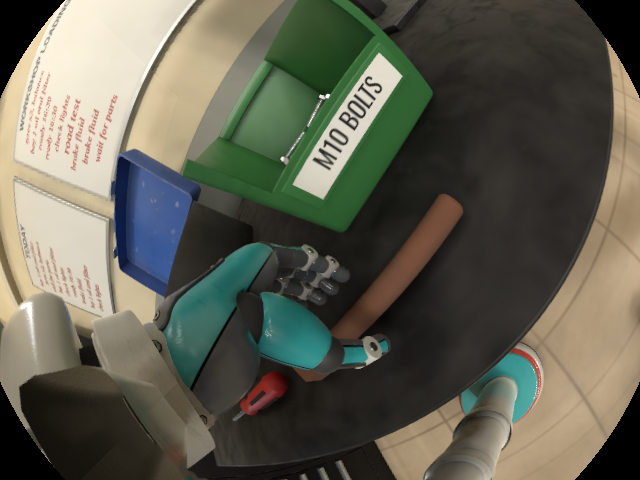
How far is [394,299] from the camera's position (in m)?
0.105

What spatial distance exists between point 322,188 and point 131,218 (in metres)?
0.562

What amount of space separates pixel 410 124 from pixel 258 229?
0.291m

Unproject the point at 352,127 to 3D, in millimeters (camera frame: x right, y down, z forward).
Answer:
(20, -70, 117)

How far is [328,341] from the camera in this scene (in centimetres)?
6.2

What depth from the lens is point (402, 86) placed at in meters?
0.112

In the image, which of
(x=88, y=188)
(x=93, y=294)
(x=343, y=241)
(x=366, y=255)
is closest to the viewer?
(x=366, y=255)

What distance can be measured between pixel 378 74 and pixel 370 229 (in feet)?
0.351

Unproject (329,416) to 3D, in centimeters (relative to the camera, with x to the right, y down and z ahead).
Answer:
(0.7, 13.0, 11.7)

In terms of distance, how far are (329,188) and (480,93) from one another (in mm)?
131

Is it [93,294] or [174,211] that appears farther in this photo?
[93,294]

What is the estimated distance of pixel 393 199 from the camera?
5.38 inches

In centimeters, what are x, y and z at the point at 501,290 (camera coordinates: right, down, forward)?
(8.1, 2.2, 6.8)

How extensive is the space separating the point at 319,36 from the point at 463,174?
164mm

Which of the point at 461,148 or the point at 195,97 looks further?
the point at 195,97

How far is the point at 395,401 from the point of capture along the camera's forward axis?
0.088 metres

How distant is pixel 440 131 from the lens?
0.115m

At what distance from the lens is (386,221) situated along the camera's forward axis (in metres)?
0.137

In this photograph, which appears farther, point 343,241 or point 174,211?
point 174,211

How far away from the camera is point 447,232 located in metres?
0.091

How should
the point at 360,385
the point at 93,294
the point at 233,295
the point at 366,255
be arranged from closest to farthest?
1. the point at 233,295
2. the point at 360,385
3. the point at 366,255
4. the point at 93,294

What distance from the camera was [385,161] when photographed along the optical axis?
0.466ft

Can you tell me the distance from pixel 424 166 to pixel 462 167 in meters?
0.028
